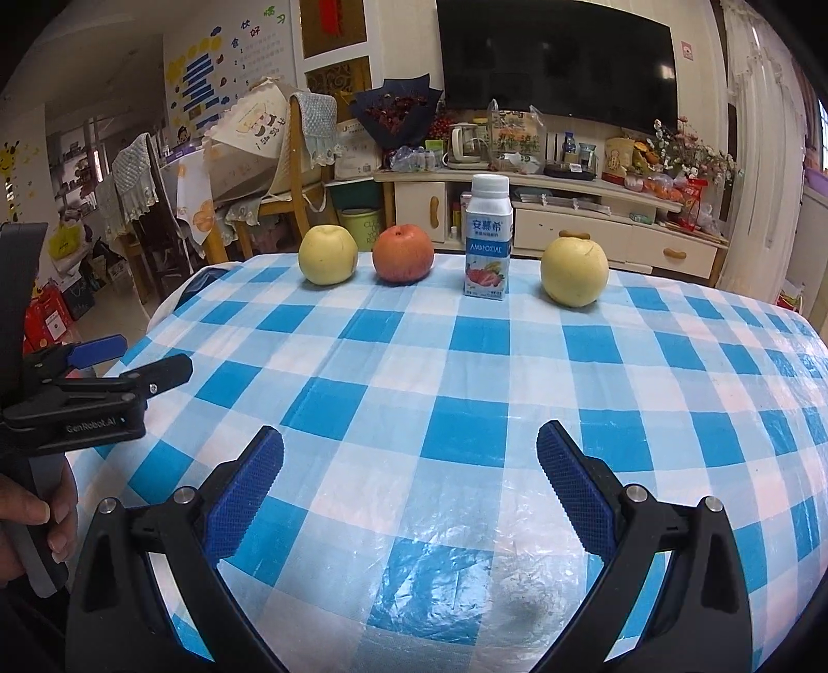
the small milk bottle physical width: 5.0 centimetres
